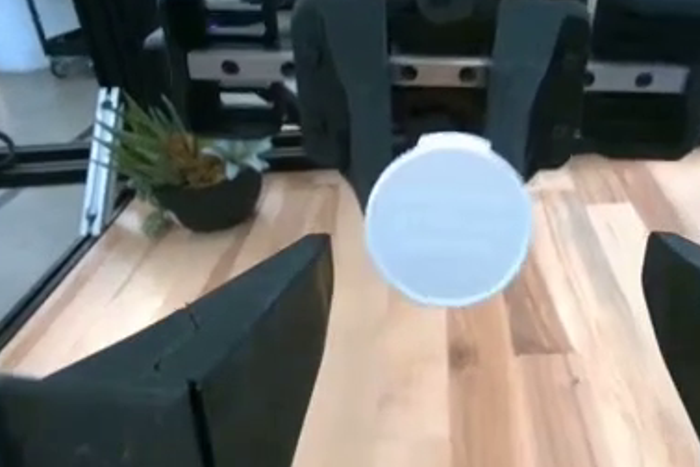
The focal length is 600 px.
Query: Set the gripper width for the white cap seen at (450, 199): how wide is it in centimeters?
Result: 2.6 centimeters.
Query: camera to the white cap seen at (450, 199) distance pls
(in centimeters)
Result: 9.2 centimeters.
